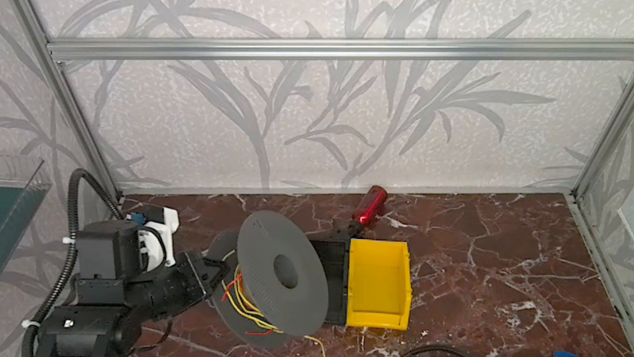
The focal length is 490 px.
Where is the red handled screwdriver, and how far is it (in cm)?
(374, 201), 116.7 cm
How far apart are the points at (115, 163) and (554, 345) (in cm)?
107.4
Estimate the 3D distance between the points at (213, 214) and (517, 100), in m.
0.750
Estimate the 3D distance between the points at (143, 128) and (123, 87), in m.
0.110
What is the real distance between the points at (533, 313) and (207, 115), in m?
0.826
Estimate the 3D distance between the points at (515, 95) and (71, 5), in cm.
91.3
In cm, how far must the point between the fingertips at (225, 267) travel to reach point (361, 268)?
41.6
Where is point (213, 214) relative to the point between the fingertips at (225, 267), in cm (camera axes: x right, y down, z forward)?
-12.5, -9.7, 47.3
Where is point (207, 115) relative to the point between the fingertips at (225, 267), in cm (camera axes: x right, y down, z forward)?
-11.9, -31.7, 38.7
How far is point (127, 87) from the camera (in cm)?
105.0
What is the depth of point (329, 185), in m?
1.275
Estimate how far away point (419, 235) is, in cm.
115.8
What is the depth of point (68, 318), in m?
0.488
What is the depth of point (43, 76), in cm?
98.1
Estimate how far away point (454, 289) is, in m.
1.056
